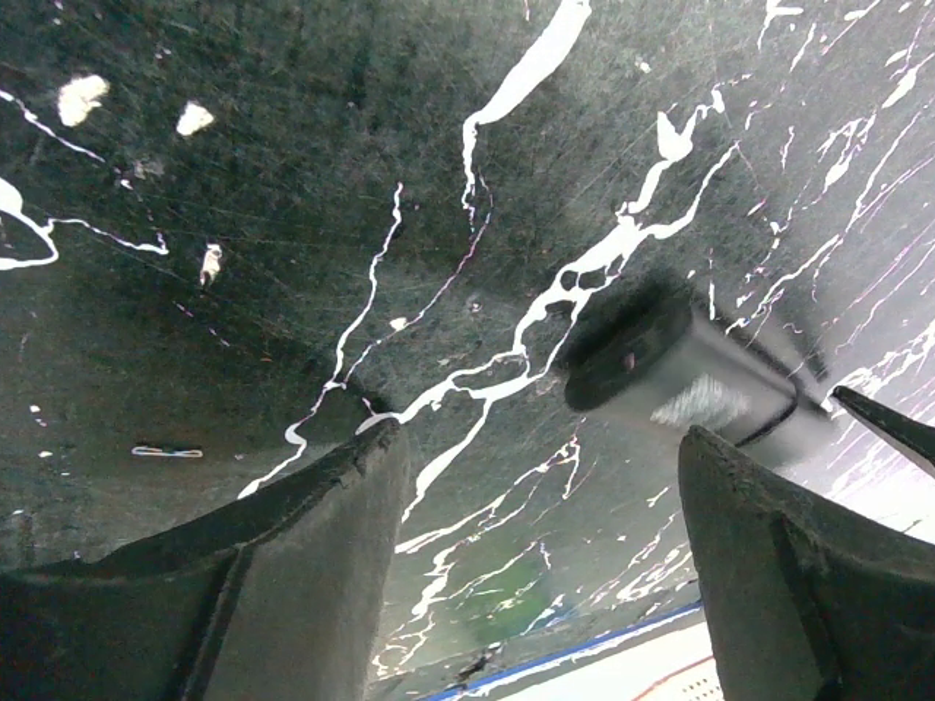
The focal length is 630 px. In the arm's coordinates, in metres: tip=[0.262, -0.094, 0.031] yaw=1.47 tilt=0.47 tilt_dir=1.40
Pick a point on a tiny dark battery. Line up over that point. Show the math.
Tiny dark battery: pixel (672, 378)
Going straight down, the gripper lands at: (512, 381)
Offset right in the picture ≈ 0.036 m
Offset up in the picture ≈ -0.001 m
Picture right, in the arm's axes = (cos(yaw), sin(yaw)) = (cos(1.47), sin(1.47)) = (0.101, 0.995)
Picture up, in the arm's axes = (-sin(yaw), cos(yaw)) = (-0.995, 0.101)
Move = offset right × picture right + offset up × picture up = 0.036 × (0.101, 0.995) + (-0.001) × (-0.995, 0.101) = (0.005, 0.036) m
Target = tip + move = (0.262, -0.094) + (0.005, 0.036) = (0.267, -0.058) m
Length of the move = √(0.005² + 0.036²) = 0.036 m
Already lined up (within 0.02 m)? 0.036 ≥ 0.02, so no
